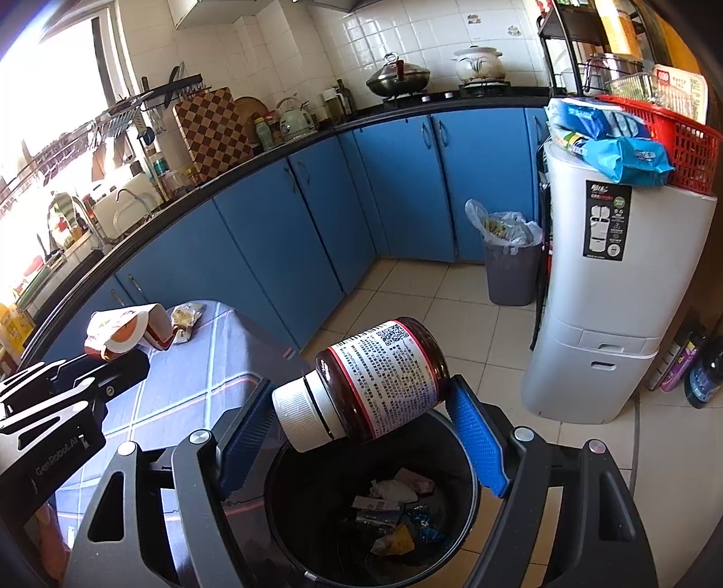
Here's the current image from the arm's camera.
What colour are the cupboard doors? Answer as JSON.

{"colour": "blue"}

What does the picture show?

A robotic gripper holds a bottle with a white cap above an open bin in a kitchen, with a second gripper holding a paper cup at the left.

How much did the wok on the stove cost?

Can't tell from the photo.

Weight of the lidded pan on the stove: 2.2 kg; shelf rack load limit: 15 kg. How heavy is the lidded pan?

The lidded pan weighs 2.2 kg.

What's the length of the vector from the brown bottle @ (379, 384) to the spot at pixel (246, 141)? (in cm) Tell me briefly.

About 143.1 cm apart.

